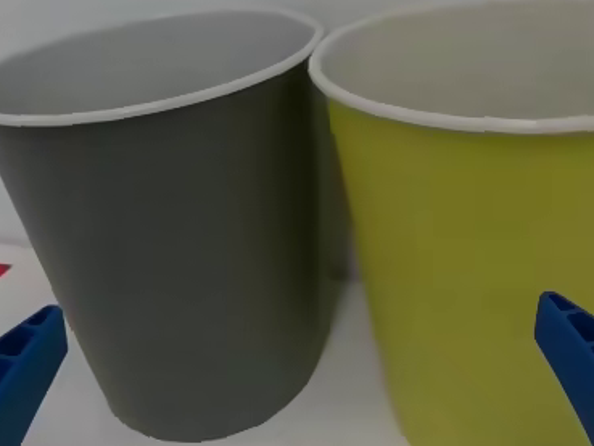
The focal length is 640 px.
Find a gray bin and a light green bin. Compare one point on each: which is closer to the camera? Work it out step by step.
Gray bin: pixel (176, 223), depth ≈ 31.6 cm
Light green bin: pixel (530, 263), depth ≈ 25.1 cm
Comparison: 25.1 < 31.6
Closer to the camera: light green bin
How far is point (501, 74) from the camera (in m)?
0.403
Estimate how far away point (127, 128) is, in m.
0.282
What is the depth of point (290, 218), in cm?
36.3
